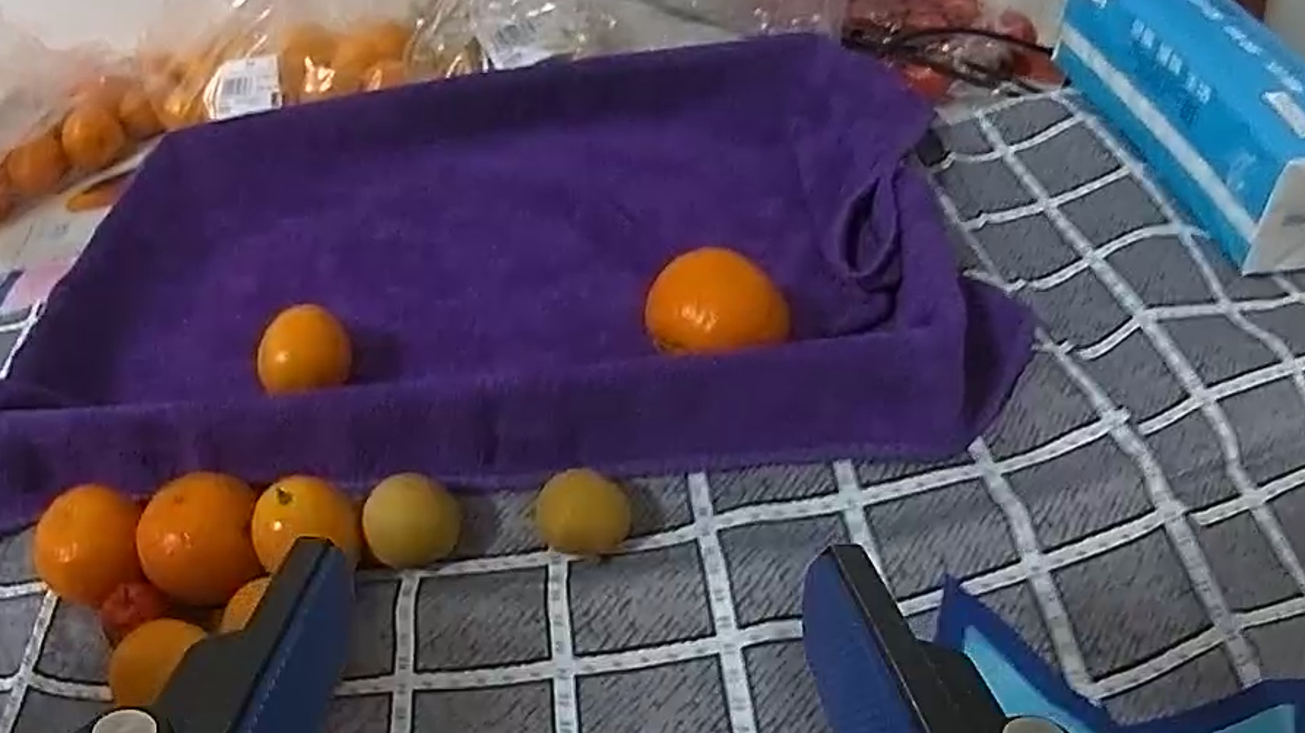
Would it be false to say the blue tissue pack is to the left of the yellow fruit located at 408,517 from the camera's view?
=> yes
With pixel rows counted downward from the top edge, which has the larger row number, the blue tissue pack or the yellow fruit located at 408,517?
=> the yellow fruit
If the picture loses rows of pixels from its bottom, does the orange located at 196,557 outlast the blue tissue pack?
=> no
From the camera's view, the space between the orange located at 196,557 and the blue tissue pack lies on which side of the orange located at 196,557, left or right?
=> right
